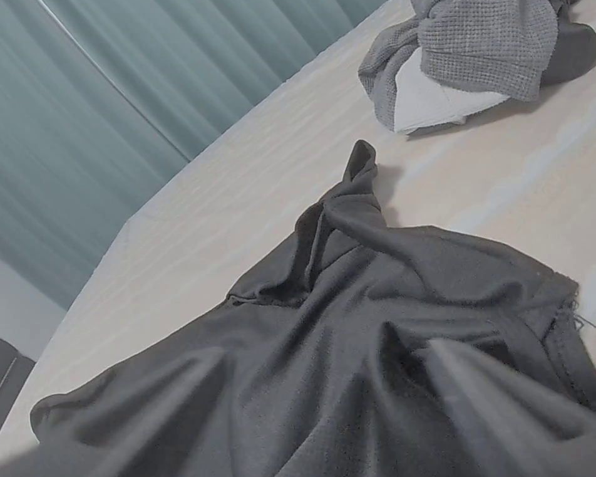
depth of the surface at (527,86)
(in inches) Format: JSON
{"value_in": 6.2}
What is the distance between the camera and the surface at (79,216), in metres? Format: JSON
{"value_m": 1.691}
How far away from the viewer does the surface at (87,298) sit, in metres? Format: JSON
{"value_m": 0.800}
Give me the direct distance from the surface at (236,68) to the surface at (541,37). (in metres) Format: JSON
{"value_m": 1.359}
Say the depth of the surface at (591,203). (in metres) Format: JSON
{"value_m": 0.115}
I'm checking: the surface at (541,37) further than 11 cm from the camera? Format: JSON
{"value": true}
